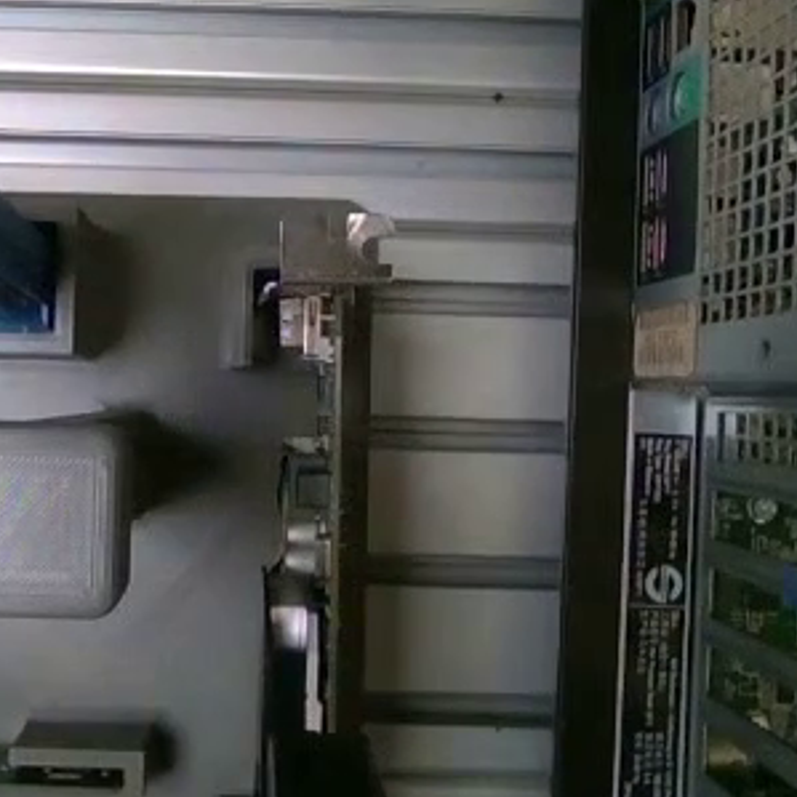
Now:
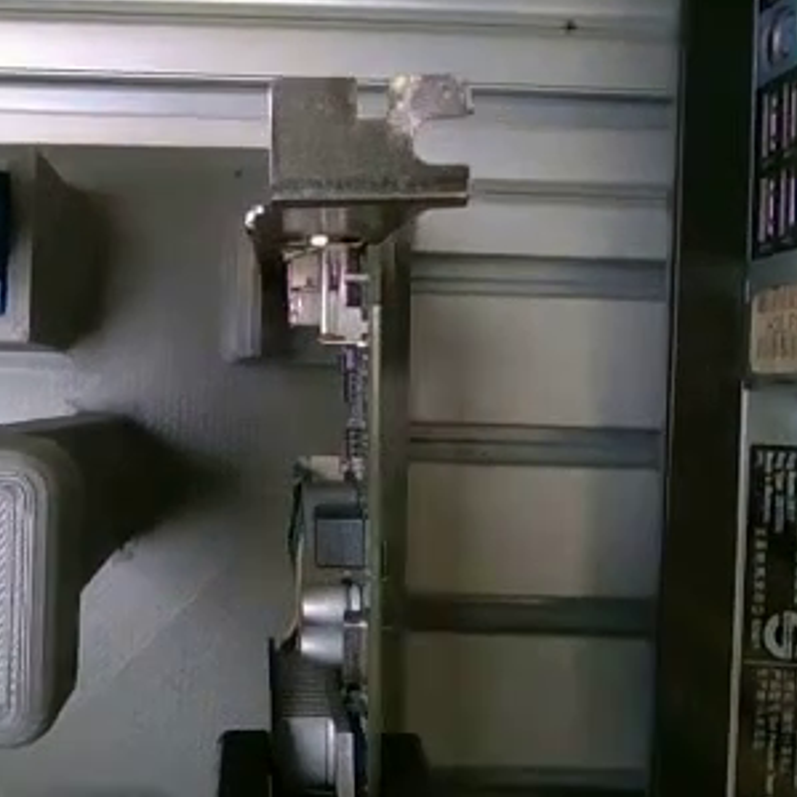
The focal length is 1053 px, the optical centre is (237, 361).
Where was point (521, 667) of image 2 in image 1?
[458, 612]
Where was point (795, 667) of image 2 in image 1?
[670, 609]
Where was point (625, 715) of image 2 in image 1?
[541, 650]
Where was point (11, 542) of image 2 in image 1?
[91, 484]
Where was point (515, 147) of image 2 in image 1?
[453, 194]
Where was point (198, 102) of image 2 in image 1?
[199, 159]
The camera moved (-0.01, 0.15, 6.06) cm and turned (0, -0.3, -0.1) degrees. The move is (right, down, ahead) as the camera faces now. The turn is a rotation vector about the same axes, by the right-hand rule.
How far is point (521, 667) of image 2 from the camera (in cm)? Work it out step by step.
Match in image 1: (458, 612)
Lens distortion: small
Without the rotation = (458, 612) rotated by (0, 0.3, 0.1) degrees = (463, 613)
Disparity in x = 463 − 521 = -58 px
Pixels from centre = 463 − 237 = 226 px
Depth = (focal length × move right − pixels from centre × move ahead) / disparity = (1053 × (-0.01) − 226 × 6.06) / (-58) = (-10.53 − 1369.56) / (-58) = -1380.09 / (-58) = 23.8 cm
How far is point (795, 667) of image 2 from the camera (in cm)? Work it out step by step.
Match in image 1: (670, 609)
Lens distortion: small
Without the rotation = (670, 609) rotated by (0, 0.3, 0.1) degrees = (676, 610)
Disparity in x = 676 − 795 = -119 px
Pixels from centre = 676 − 237 = 439 px
Depth = (focal length × move right − pixels from centre × move ahead) / disparity = (1053 × (-0.01) − 439 × 6.06) / (-119) = (-10.53 − 2660.34) / (-119) = -2670.87 / (-119) = 22.4 cm
